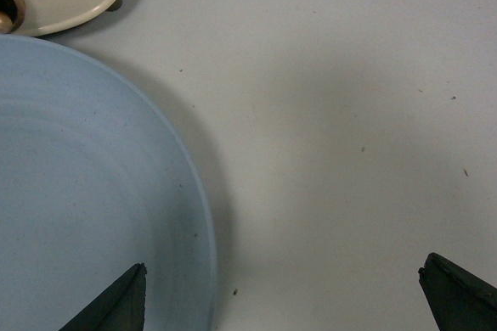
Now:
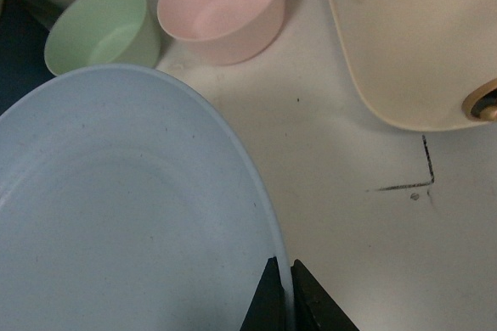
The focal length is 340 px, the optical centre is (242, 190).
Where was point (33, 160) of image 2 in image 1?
out of view
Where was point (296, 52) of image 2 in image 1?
out of view
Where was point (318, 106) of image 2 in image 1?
out of view
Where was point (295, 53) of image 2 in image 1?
out of view
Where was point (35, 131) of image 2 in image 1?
out of view
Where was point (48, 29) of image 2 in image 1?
out of view
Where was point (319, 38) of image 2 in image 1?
out of view
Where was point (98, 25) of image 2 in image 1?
out of view
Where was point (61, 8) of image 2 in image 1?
out of view
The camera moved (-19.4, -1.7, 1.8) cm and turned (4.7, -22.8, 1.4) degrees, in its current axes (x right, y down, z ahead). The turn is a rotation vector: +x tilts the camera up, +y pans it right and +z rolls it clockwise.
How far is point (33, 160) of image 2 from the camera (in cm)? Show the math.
Match in image 1: out of view, so can't triangulate
Estimated depth ≈ 17.8 cm
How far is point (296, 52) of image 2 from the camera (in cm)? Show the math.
Match in image 1: out of view, so can't triangulate
Estimated depth ≈ 29.0 cm
